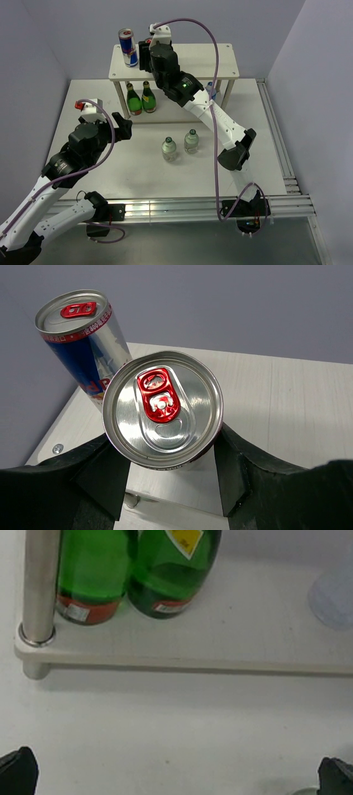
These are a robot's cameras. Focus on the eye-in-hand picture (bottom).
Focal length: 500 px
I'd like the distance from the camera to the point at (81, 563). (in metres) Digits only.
0.381
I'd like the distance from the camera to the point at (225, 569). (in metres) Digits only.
0.523
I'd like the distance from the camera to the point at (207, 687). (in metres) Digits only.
0.524
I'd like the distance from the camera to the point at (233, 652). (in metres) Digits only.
0.477
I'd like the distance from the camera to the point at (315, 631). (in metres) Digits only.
0.516
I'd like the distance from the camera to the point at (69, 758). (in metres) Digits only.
0.450
